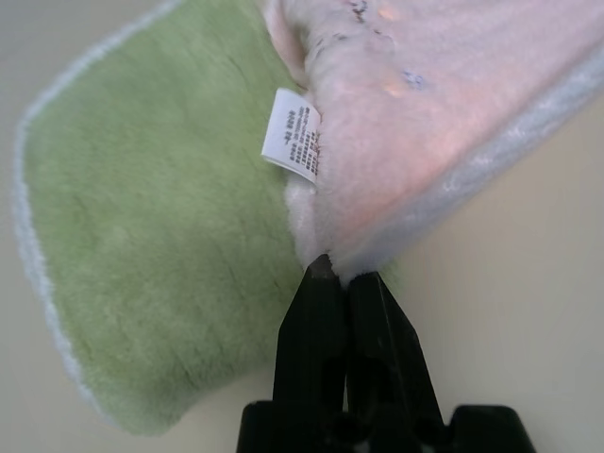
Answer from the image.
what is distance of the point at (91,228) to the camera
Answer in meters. I'd estimate 0.155 m.
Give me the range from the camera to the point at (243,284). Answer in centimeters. Maybe 14.2 cm.
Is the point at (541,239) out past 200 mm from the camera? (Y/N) N.
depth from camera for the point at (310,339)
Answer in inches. About 3.2 in.
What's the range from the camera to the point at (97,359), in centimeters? It's 13.9 cm away.
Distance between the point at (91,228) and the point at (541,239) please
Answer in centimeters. It's about 19.0 cm.
